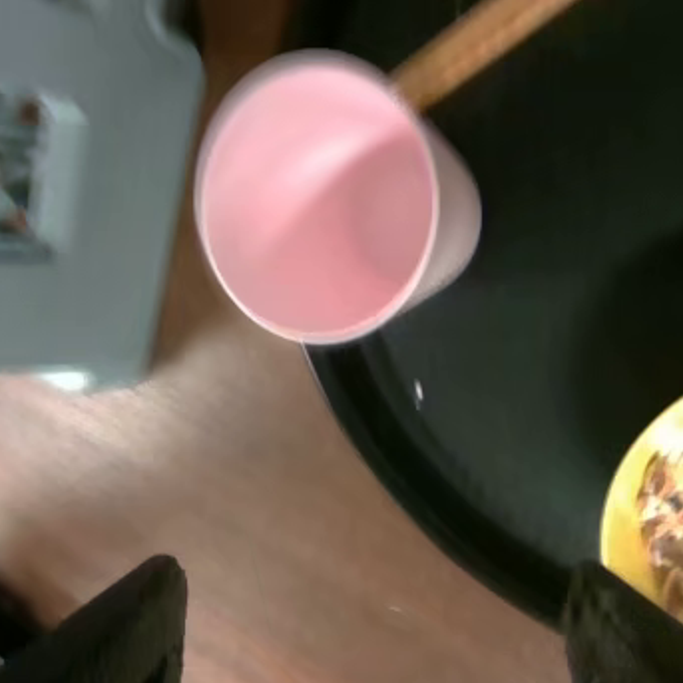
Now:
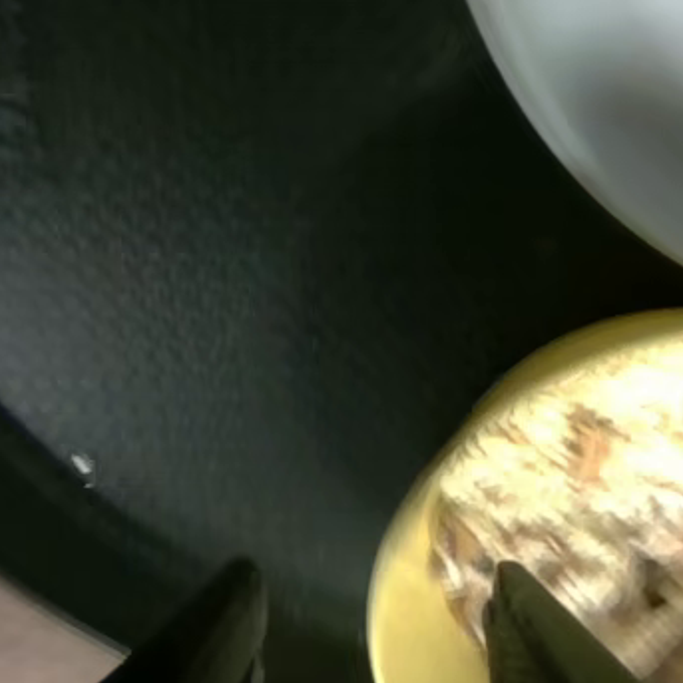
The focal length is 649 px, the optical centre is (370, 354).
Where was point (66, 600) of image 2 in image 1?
[386, 469]
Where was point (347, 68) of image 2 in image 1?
[662, 195]
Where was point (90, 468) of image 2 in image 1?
[422, 395]
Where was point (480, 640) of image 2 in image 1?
[656, 558]
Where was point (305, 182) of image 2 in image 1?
[618, 252]
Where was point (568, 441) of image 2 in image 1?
out of view
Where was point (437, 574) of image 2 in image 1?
[640, 505]
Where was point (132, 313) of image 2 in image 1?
[484, 306]
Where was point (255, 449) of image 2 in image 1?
[532, 407]
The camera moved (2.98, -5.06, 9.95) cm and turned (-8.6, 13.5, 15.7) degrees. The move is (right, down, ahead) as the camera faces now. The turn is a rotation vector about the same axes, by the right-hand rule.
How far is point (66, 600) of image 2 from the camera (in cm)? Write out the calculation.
Match in image 1: (386, 469)
Lens distortion: small
With the camera's turn undone = (386, 469) rotated by (8.6, -13.5, -15.7) degrees = (251, 385)
Parallax in y = 385 − 600 = -215 px
Pixels from centre = 385 − 354 = 31 px
Depth = (focal length × move down − pixels from centre × move ahead) / parallax = (649 × (-5.06) − 31 × 9.95) / (-215) = (-3283.94 − 308.45) / (-215) = -3592.39 / (-215) = 16.7 cm
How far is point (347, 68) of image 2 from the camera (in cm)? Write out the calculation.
Match in image 1: (662, 195)
Lens distortion: small
With the camera's turn undone = (662, 195) rotated by (8.6, -13.5, -15.7) degrees = (440, 49)
Parallax in x = 440 − 347 = 93 px
Pixels from centre = 440 − 370 = 70 px
Depth = (focal length × move right − pixels from centre × move ahead) / parallax = (649 × 2.98 − 70 × 9.95) / 93 = (1934.02 − 696.5) / 93 = 1237.52 / 93 = 13.3 cm
